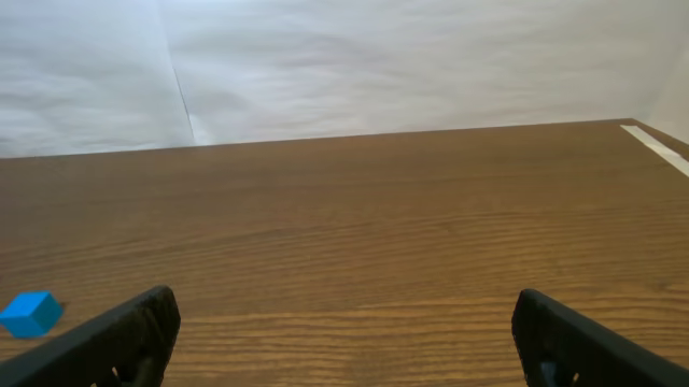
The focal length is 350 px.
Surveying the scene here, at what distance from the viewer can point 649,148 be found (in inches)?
21.33

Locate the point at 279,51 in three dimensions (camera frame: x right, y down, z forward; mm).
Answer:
(-99, -229, 549)

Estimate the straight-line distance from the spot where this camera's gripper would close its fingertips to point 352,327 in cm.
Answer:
21.1

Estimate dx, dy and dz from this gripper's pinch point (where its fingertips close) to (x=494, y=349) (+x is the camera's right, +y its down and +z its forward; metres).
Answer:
(0.117, 0.088, 0.172)

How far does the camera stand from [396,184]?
0.49m

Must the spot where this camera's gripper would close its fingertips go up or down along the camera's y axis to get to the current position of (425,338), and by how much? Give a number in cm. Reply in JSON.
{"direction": "down", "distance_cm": 8.3}

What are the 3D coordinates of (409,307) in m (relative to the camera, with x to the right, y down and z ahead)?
(0.058, 0.097, 0.309)

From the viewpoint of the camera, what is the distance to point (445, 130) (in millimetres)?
634

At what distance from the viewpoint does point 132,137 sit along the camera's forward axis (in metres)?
0.62

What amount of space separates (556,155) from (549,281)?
0.29m

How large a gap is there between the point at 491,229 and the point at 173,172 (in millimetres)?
461

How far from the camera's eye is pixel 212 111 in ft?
1.97

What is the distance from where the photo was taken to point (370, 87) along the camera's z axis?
58.8 cm

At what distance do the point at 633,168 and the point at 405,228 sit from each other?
360mm

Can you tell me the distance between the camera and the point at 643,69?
1.957ft

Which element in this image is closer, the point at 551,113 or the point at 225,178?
the point at 225,178

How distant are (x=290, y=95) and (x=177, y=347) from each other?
0.42m

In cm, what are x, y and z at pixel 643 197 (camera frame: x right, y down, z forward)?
(37.2, 0.0, 43.4)

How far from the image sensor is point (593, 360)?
0.07 metres

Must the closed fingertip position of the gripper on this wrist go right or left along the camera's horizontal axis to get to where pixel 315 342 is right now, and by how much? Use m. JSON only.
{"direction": "left", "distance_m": 0.022}

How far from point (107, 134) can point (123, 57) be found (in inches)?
5.78

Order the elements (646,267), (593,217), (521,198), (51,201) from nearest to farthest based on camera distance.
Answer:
(646,267)
(593,217)
(521,198)
(51,201)

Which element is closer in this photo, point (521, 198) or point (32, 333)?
point (32, 333)

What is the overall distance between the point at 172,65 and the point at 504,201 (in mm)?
530

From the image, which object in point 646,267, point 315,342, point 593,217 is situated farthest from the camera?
point 593,217

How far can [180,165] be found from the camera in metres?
0.57

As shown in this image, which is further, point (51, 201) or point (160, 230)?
point (51, 201)
